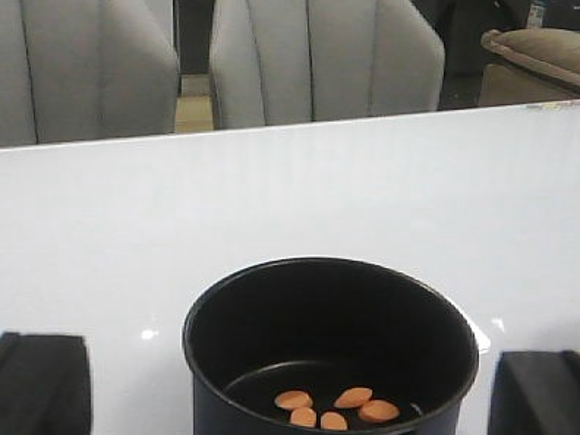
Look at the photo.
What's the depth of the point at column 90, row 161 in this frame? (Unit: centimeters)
82.9 cm.
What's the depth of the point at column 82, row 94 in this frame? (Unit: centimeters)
127.3 cm.
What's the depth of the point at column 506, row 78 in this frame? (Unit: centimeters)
181.2 cm.
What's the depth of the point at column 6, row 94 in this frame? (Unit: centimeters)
123.8 cm.
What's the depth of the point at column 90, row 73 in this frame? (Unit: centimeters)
126.4 cm.
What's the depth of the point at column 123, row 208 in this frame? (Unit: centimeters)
72.9 cm.
